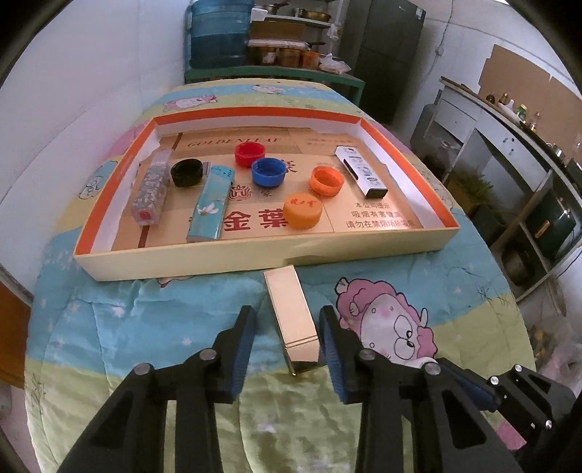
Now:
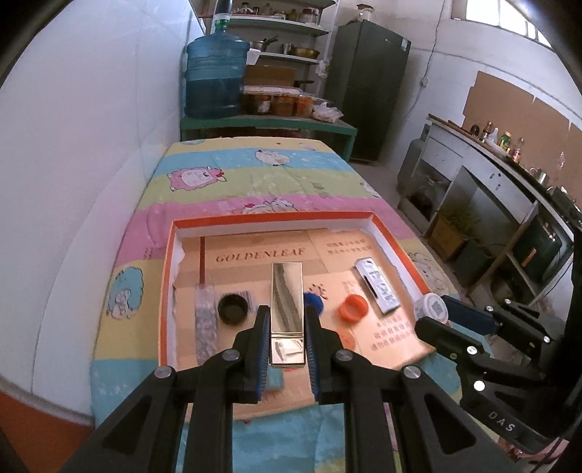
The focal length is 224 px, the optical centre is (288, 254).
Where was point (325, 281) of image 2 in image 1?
[296, 159]
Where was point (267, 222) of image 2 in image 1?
[245, 117]
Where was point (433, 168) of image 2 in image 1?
[445, 130]
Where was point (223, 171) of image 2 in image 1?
[216, 96]
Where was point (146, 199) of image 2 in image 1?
[139, 120]
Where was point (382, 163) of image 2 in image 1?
[396, 127]
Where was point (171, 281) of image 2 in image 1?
[138, 160]
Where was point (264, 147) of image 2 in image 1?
[263, 83]
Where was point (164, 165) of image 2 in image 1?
[162, 99]
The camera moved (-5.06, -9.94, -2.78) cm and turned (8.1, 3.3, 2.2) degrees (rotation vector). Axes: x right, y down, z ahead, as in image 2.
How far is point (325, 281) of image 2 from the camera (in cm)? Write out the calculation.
Match in image 1: (296, 159)
Lens distortion: too large to triangulate
Depth ≈ 25.9 cm
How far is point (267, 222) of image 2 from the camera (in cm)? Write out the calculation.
Match in image 1: (245, 117)
Lens distortion: too large to triangulate
Depth ≈ 29.8 cm
